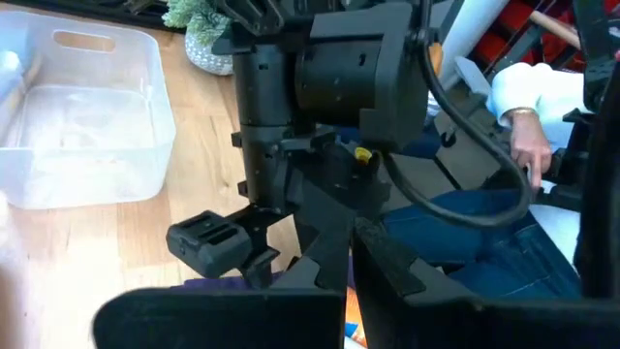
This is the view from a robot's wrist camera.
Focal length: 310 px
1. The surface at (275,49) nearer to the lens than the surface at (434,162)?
yes
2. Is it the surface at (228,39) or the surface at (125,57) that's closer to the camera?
the surface at (228,39)
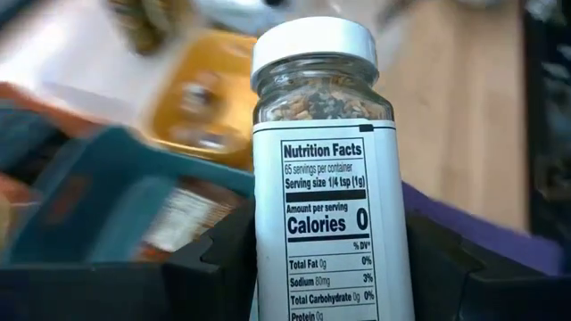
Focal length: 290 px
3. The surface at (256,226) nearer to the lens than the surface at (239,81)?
yes
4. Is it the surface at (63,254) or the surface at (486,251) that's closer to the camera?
the surface at (486,251)
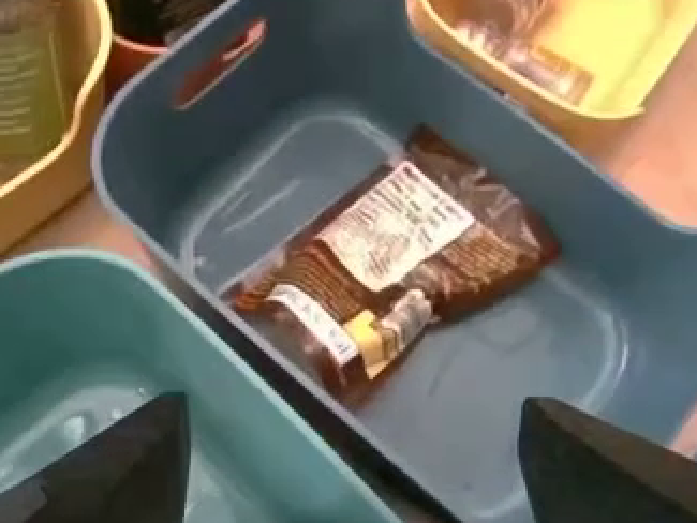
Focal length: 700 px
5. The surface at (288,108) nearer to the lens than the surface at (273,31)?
no
